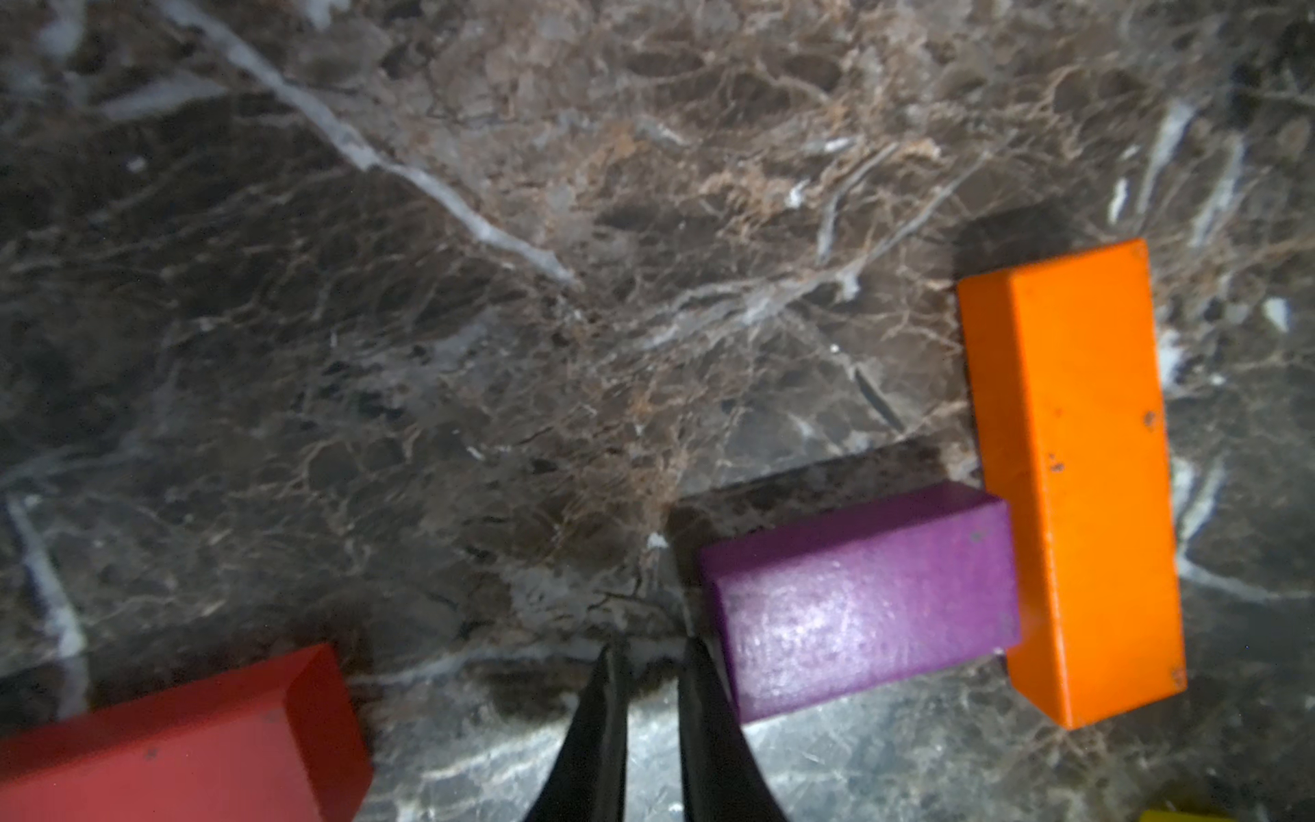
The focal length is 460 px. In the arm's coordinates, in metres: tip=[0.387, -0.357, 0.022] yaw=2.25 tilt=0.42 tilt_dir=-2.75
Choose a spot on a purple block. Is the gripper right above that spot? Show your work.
Purple block: pixel (861, 597)
Where the gripper would land: (645, 653)
Gap right in the image ≈ 0.039 m
Gap up in the image ≈ 0.016 m
Image right, in the arm's axes = (cos(yaw), sin(yaw)) = (cos(2.25), sin(2.25)) = (-0.628, 0.778)
Image up, in the arm's axes = (-sin(yaw), cos(yaw)) = (-0.778, -0.628)
Move = gap right × image right + gap up × image up = 0.039 × (-0.628, 0.778) + 0.016 × (-0.778, -0.628) = (-0.037, 0.020) m
Goal = tip + move = (0.387, -0.357) + (-0.037, 0.020) = (0.350, -0.337) m
Distance to move = √((-0.037)² + 0.020²) = 0.042 m
Lined up (within 0.02 m)? 0.042 ≥ 0.02, so no
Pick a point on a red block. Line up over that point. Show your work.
Red block: pixel (179, 748)
Where the gripper would land: (645, 653)
Gap right in the image ≈ -0.077 m
Gap up in the image ≈ 0.000 m
Image right, in the arm's axes = (cos(yaw), sin(yaw)) = (cos(2.25), sin(2.25)) = (-0.628, 0.778)
Image up, in the arm's axes = (-sin(yaw), cos(yaw)) = (-0.778, -0.628)
Move = gap right × image right + gap up × image up = -0.077 × (-0.628, 0.778) + 0.000 × (-0.778, -0.628) = (0.048, -0.060) m
Goal = tip + move = (0.387, -0.357) + (0.048, -0.060) = (0.435, -0.417) m
Distance to move = √(0.048² + (-0.060)²) = 0.077 m
Lined up before moving (within 0.02 m)? 0.077 ≥ 0.02, so no
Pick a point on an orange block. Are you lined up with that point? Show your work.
Orange block: pixel (1066, 477)
Where the gripper would land: (645, 653)
Gap right in the image ≈ 0.079 m
Gap up in the image ≈ 0.038 m
Image right, in the arm's axes = (cos(yaw), sin(yaw)) = (cos(2.25), sin(2.25)) = (-0.628, 0.778)
Image up, in the arm's axes = (-sin(yaw), cos(yaw)) = (-0.778, -0.628)
Move = gap right × image right + gap up × image up = 0.079 × (-0.628, 0.778) + 0.038 × (-0.778, -0.628) = (-0.079, 0.038) m
Goal = tip + move = (0.387, -0.357) + (-0.079, 0.038) = (0.308, -0.319) m
Distance to move = √((-0.079)² + 0.038²) = 0.088 m
Lined up (within 0.02 m)? 0.088 ≥ 0.02, so no
